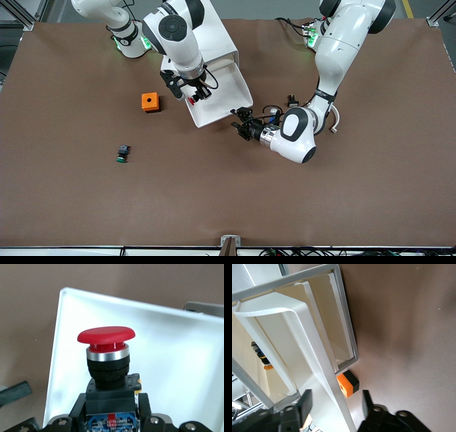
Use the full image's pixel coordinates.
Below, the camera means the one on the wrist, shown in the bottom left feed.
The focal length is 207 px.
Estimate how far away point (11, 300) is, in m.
0.39
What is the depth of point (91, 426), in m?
0.14
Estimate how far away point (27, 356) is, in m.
0.42
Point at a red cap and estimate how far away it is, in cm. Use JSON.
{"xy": [107, 336], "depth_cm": 13.6}
